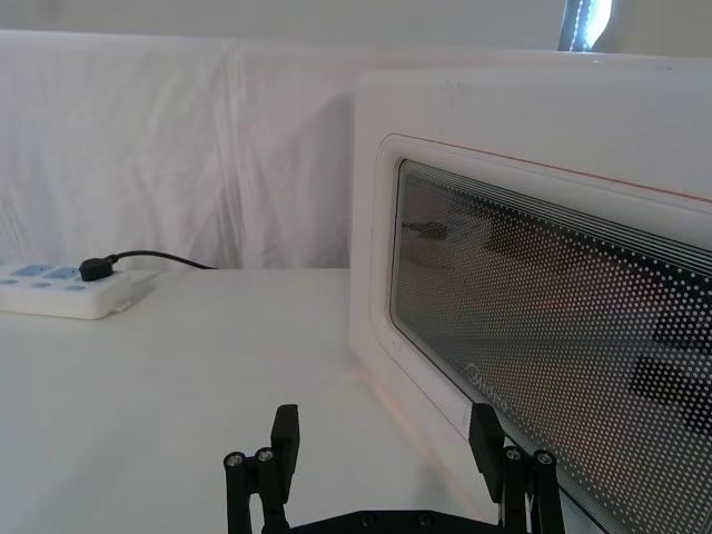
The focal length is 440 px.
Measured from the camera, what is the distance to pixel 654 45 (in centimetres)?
85.3

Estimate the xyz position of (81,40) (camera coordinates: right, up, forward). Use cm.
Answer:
(-36.0, 29.3, 56.5)

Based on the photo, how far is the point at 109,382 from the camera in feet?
1.24

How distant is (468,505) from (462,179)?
19.7cm

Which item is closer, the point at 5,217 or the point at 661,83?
the point at 661,83

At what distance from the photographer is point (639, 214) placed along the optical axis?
5.91 inches

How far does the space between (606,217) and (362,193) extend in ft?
0.70

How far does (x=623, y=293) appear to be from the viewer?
16.5 cm

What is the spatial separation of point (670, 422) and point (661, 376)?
0.053ft

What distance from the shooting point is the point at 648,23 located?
838 mm

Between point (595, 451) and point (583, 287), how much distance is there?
70 mm

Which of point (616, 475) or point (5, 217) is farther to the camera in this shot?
point (5, 217)

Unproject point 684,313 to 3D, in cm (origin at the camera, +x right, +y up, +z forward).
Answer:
(10.8, -1.5, 14.6)

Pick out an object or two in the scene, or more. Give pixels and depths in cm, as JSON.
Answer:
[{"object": "white power strip", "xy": [61, 289], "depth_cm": 47.6}]

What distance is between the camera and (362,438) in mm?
321

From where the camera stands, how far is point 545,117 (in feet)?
0.58

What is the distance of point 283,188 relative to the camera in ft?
2.13

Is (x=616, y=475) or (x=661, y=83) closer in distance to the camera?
(x=661, y=83)
